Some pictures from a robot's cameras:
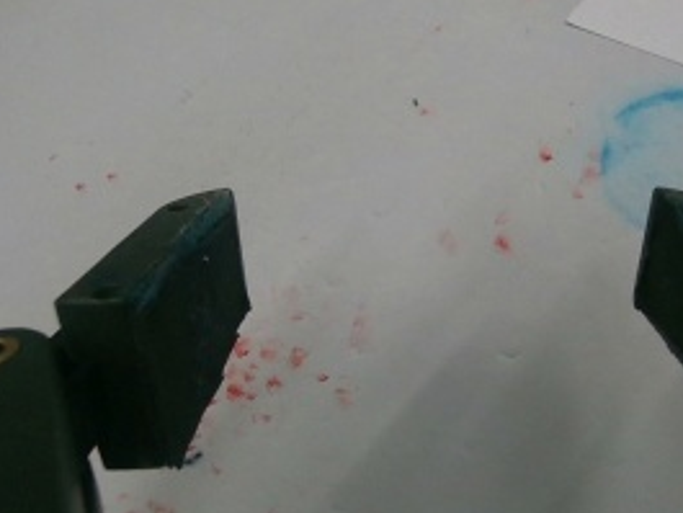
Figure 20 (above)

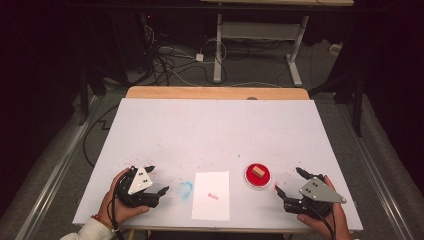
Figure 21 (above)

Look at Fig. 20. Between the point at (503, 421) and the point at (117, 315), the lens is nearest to the point at (117, 315).
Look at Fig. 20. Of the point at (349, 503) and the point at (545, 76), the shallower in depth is the point at (349, 503).
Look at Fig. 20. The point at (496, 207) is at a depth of 5.7 inches.
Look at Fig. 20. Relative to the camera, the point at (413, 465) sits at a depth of 4.8 inches.
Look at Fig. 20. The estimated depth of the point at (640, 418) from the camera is 4.3 inches.
